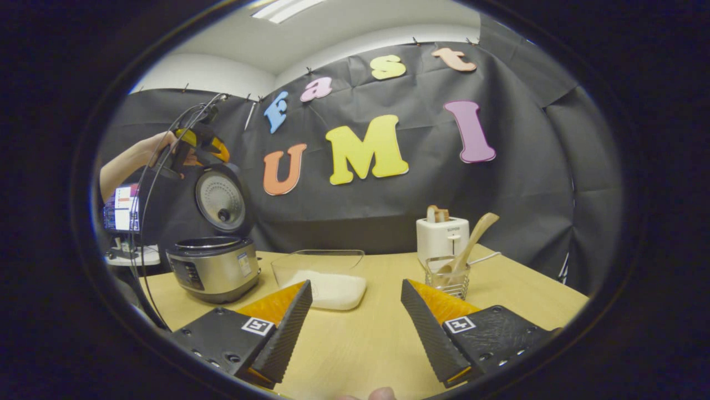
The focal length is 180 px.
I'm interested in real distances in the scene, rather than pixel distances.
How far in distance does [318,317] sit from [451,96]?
1027 millimetres

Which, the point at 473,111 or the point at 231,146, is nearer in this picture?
the point at 473,111

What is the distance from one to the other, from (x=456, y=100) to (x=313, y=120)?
29.91 inches

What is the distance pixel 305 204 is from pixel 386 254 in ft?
1.602

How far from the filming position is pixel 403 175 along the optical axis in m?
0.716

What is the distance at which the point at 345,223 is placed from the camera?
2.733 feet

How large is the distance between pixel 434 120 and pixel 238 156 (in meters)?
1.278

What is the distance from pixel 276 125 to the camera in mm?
1002

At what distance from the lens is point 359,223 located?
2.650ft

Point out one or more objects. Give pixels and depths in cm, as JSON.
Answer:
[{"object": "wooden table", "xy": [360, 344], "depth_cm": 22.0}]

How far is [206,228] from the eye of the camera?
2.984 feet

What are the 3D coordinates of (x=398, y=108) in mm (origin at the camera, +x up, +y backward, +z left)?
(566, -689, -211)

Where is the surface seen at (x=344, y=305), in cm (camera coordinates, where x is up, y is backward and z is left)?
(-21.2, -34.4, 1.8)

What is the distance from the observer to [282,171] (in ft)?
3.192

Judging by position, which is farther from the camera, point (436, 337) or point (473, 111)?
point (473, 111)

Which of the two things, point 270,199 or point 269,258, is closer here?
point 269,258

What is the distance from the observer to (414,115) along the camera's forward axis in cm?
66.3

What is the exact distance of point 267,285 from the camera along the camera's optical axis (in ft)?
1.623
